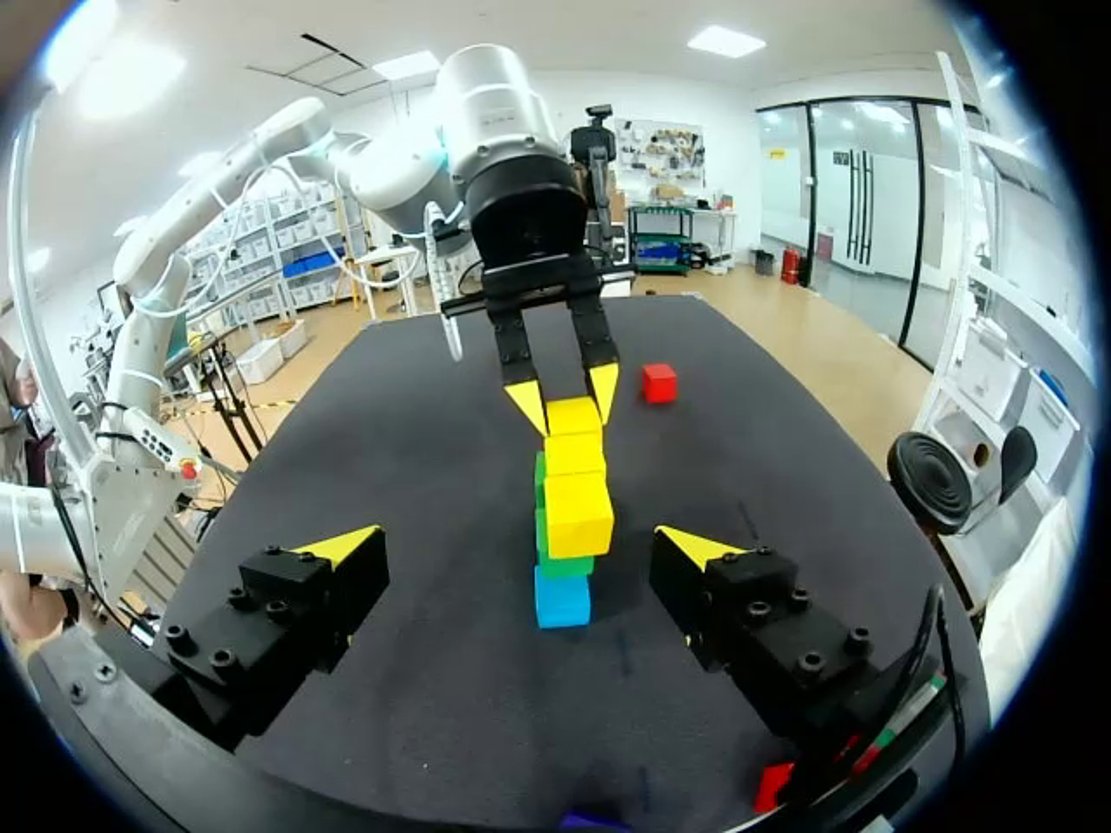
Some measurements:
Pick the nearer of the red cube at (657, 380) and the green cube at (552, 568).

The green cube.

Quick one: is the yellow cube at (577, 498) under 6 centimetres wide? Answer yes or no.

Yes.

